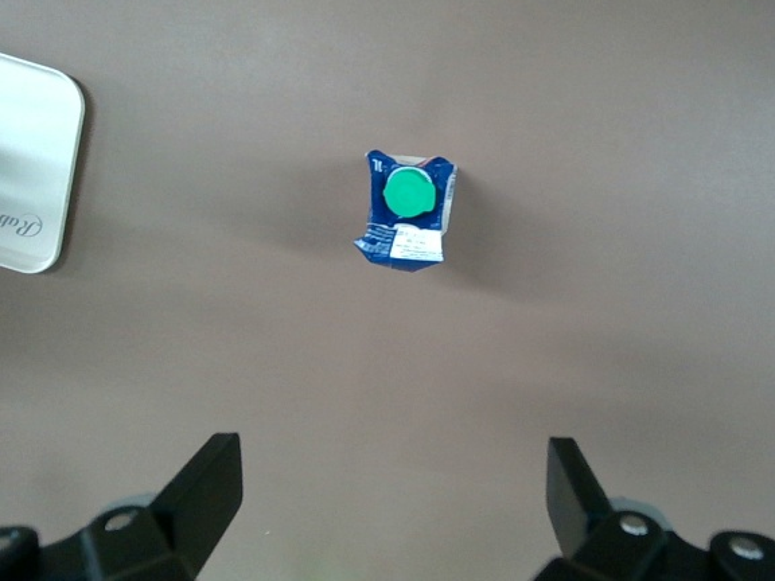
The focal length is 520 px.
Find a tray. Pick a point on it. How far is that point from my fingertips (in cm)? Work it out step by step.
Where the fingertips would meet: pixel (399, 449), depth ≈ 16.4 cm
Tray: pixel (34, 164), depth ≈ 54.9 cm
Ahead = object depth - fingertip depth = 54.9 - 16.4 = 38.5 cm
Right of the fingertips ≈ -41.5 cm
Down from the fingertips ≈ -16.2 cm
Total distance = √(ahead² + right² + down²) = √(38.5² + (-41.5)² + (-16.2)²) = 58.9 cm
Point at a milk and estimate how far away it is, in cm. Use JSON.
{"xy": [405, 207], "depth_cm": 35.2}
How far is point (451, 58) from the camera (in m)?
0.52
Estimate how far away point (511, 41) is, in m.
0.51
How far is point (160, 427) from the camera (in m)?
0.60
